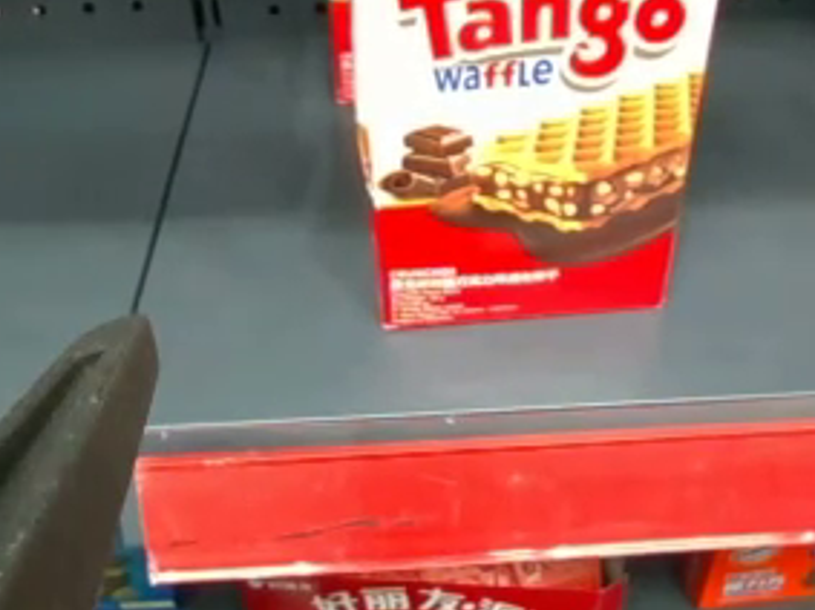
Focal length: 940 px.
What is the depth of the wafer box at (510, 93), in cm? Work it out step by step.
Actual size ≈ 10.0 cm
Edge pixels: (352, 93), (704, 93)
Size in the image = 704 − 352 = 352 px
Distance = focal length × actual size / size in the image = 940 × 10.0 / 352 = 26.7 cm
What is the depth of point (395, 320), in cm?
31.0
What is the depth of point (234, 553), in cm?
28.0
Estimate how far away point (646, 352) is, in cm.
30.3
